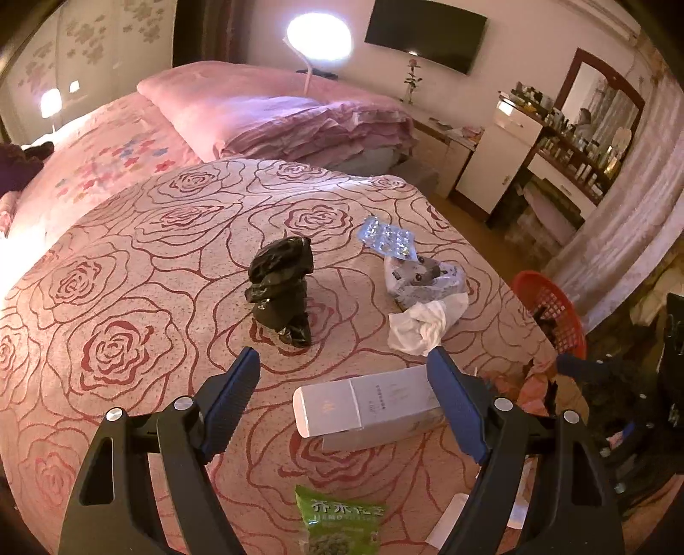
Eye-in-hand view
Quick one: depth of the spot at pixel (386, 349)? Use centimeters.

19.6 centimeters

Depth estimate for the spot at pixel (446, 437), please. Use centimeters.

16.0 centimeters

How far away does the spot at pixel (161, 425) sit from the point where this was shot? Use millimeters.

56 millimeters

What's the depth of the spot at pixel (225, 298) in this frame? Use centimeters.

19.2 centimeters

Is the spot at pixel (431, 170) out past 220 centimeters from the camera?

nope

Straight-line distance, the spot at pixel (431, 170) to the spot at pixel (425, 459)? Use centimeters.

119.7 centimeters

